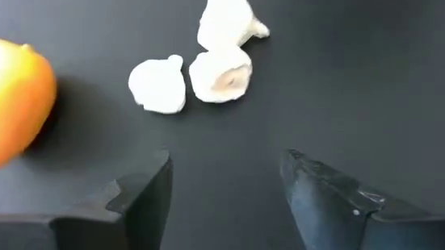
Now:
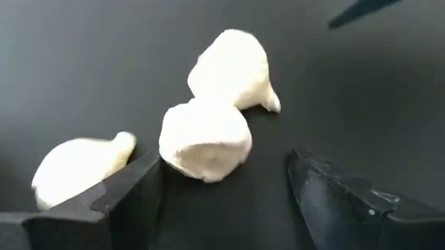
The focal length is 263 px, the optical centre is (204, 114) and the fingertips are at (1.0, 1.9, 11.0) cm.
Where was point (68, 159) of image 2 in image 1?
[147, 73]
